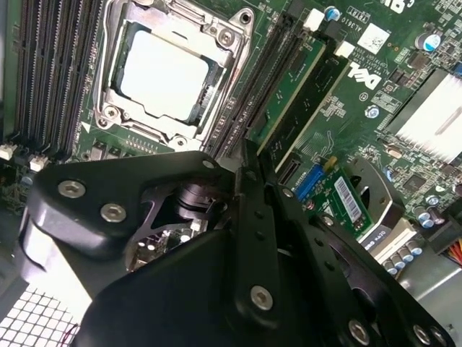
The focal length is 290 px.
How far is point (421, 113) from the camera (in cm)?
15.9
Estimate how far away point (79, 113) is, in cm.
18.5
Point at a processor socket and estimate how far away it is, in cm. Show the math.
Position in the image: (162, 72)
Edge pixels: (101, 65), (235, 82)
Apparent size = √((235 − 101)² + (82 − 65)²) = 135 px
Physical size ≈ 7.8 cm
Distance from the camera = focal length × physical size / apparent size = 290 × 7.8 / 135 = 16.8 cm
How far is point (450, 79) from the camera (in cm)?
15.1
